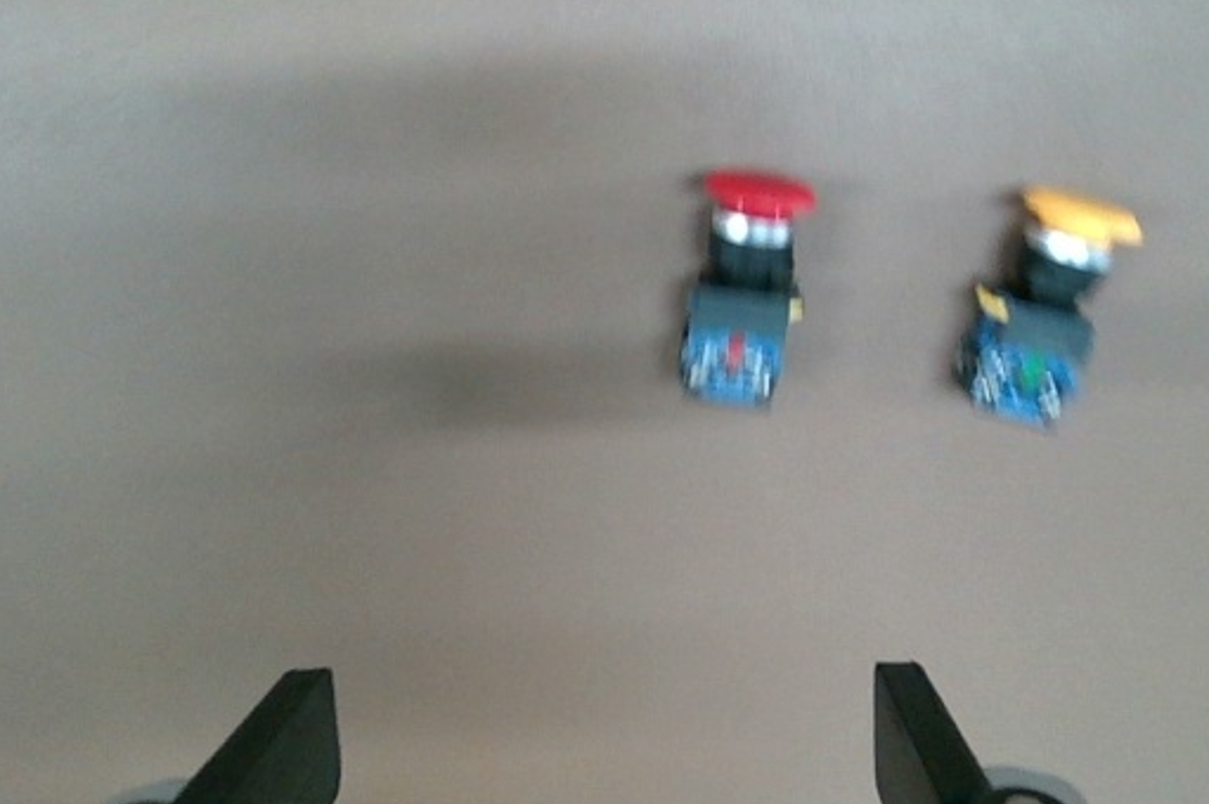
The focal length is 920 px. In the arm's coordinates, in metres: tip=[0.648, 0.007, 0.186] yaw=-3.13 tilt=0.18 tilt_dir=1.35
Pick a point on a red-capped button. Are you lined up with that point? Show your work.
Red-capped button: pixel (751, 192)
Spot straight below the gripper: (651, 364)
Error right in the image ≈ 0.036 m
Error up in the image ≈ 0.068 m
Image right, in the arm's axes = (cos(yaw), sin(yaw)) = (cos(-3.13), sin(-3.13)) = (-1.000, -0.012)
Image up, in the arm's axes = (-sin(yaw), cos(yaw)) = (0.012, -1.000)
Move = error right × image right + error up × image up = 0.036 × (-1.000, -0.012) + 0.068 × (0.012, -1.000) = (-0.035, -0.068) m
New position = tip + move = (0.648, 0.007) + (-0.035, -0.068) = (0.613, -0.061) m
Length of the move = √((-0.035)² + (-0.068)²) = 0.076 m
Lined up (within 0.02 m)? 0.076 ≥ 0.02, so no
